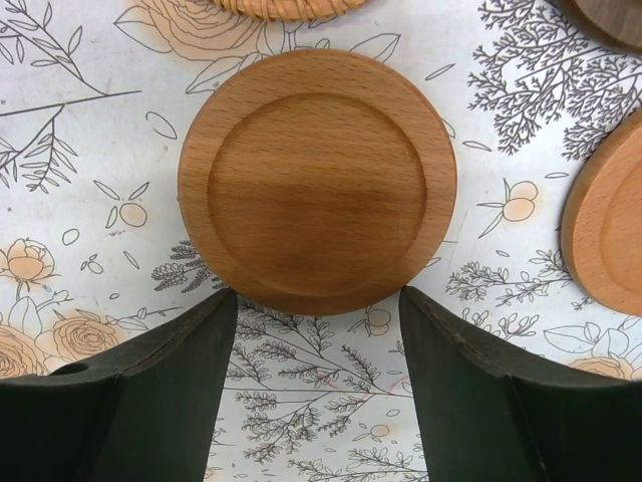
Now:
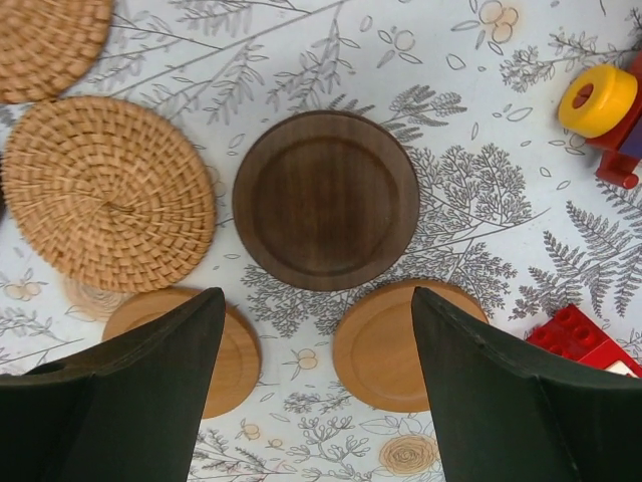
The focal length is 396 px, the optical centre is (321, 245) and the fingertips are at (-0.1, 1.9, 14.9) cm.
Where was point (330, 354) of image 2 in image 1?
[561, 199]
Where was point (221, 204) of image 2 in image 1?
out of view
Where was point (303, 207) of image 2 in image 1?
out of view
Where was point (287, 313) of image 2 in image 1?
[529, 102]
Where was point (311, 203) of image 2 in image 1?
out of view
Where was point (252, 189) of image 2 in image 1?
out of view
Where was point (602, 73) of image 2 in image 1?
out of view
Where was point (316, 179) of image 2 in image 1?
out of view
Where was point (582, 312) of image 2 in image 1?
out of view
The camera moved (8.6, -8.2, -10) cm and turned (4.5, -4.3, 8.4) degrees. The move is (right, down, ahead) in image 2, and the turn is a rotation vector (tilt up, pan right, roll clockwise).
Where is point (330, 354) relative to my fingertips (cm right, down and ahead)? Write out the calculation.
Match in image 1: (561, 199)
Lens distortion: small
Without the rotation = (561, 199) rotated by (-4.5, 4.3, -8.4) degrees = (593, 191)
Disparity in x = 593 - 330 = 263 px
Pixels from centre = 593 - 321 = 272 px
Depth = (focal length · move right - pixels from centre · move ahead) / disparity = (396 · 8.6 - 272 · (-10)) / 263 = (3405.6 - (-2720)) / 263 = 6125.6 / 263 = 23.3 cm
Right of the camera = (x - centre x) · depth / focal length = (330 - 321) · 23.3 / 396 = 0.5 cm
Down from the camera = (y - centre y) · depth / focal length = (354 - 245) · 23.3 / 396 = 6.4 cm
From the fingertips = (right, down, depth) - fingertips = (0.5, 6.4, 23.3) - (-0.1, 1.9, 14.9) = (0.6, 4.5, 8.4) cm
Between the fingers? no
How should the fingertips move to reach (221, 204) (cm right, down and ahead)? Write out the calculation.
Match in image 1: out of view, so can't triangulate
Estimated depth ≈ 19.4 cm
Right of the camera = (x - centre x) · depth / focal length = (221 - 321) · 19.4 / 396 = -4.9 cm
Down from the camera = (y - centre y) · depth / focal length = (204 - 245) · 19.4 / 396 = -2.0 cm
From the fingertips = (right, down, depth) - fingertips = (-4.9, -2.0, 19.4) - (-0.1, 1.9, 14.9) = (-4.8, -3.9, 4.5) cm
Between the fingers? no
